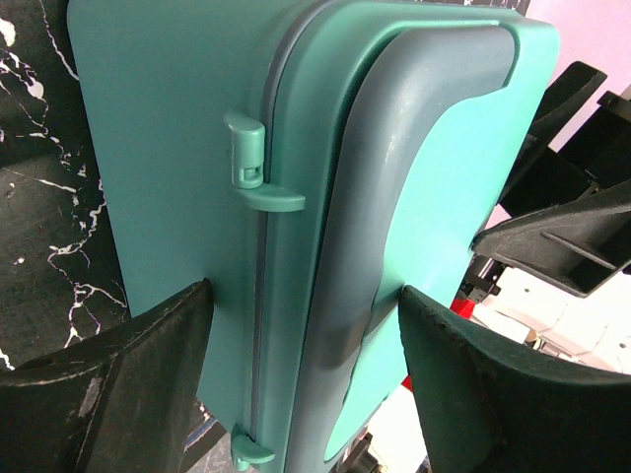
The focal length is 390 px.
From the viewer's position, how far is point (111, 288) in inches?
9.22

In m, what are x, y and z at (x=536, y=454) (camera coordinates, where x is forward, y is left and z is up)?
(0.060, -0.036, -0.034)

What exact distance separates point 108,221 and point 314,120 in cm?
16.7

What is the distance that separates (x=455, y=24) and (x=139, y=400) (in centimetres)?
12.1

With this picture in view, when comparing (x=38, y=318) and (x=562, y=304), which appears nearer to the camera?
(x=38, y=318)

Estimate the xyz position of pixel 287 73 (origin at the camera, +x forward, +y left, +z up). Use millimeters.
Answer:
(88, 5, 38)

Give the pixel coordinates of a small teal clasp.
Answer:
(246, 163)

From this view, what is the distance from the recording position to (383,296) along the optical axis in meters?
0.126

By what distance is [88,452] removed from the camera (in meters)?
0.068

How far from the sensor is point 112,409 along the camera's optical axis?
72 millimetres

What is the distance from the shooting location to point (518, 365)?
0.225 feet

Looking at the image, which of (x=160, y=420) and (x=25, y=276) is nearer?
(x=160, y=420)

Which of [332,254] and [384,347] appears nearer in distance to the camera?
[332,254]

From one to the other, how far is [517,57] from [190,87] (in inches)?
4.07

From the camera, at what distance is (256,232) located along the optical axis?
0.360 feet

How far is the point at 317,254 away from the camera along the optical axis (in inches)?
4.04

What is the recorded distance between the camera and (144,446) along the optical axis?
8.6 cm

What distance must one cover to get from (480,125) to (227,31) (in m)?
0.084
